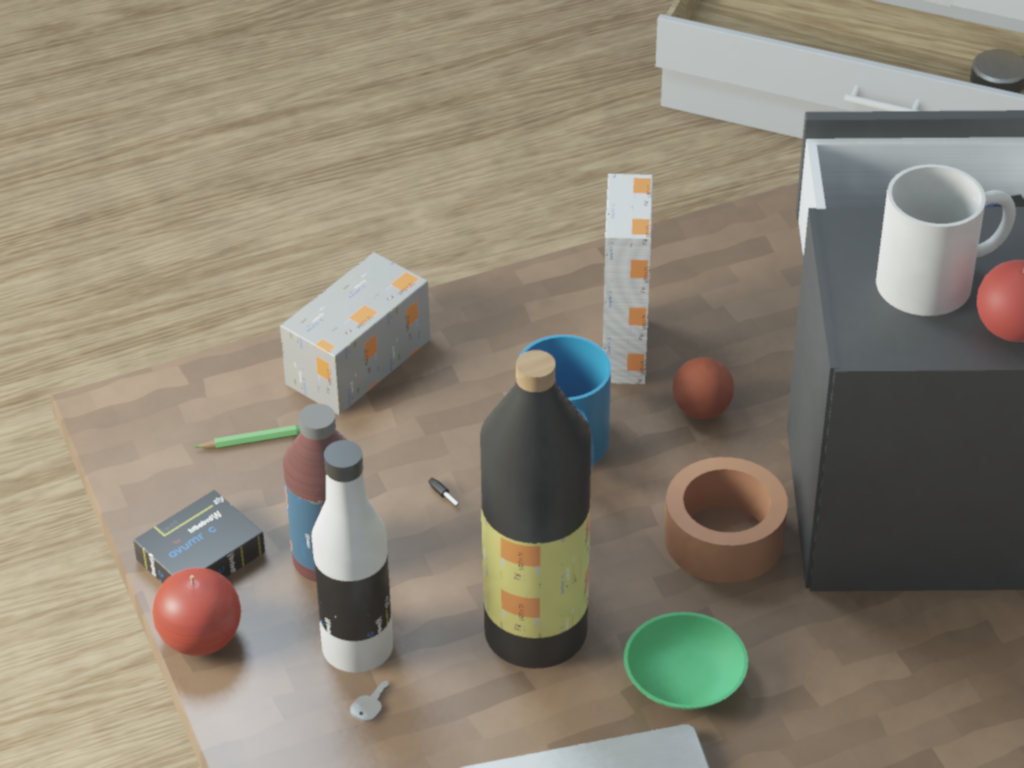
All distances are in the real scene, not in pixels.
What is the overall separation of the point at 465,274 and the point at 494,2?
68.4 cm

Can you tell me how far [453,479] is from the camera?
2277 mm

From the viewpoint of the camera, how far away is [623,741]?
2.046m

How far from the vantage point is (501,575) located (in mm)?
2051

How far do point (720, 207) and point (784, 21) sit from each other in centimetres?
148.9

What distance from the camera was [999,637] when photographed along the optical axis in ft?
7.016

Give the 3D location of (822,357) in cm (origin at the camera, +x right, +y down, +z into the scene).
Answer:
(25.2, -2.1, 204.6)

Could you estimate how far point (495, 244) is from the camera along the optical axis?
147.90 inches

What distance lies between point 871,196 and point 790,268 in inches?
7.99

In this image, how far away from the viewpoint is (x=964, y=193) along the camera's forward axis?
203.2cm

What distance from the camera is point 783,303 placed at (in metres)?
2.444

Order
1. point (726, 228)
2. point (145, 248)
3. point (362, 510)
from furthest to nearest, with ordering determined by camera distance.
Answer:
point (145, 248), point (726, 228), point (362, 510)

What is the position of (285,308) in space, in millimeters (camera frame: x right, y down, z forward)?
(-328, -109, 3658)

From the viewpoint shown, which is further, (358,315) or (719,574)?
(358,315)

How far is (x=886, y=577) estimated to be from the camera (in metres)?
2.165

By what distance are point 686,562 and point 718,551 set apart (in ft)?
0.132

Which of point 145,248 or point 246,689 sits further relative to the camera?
point 145,248
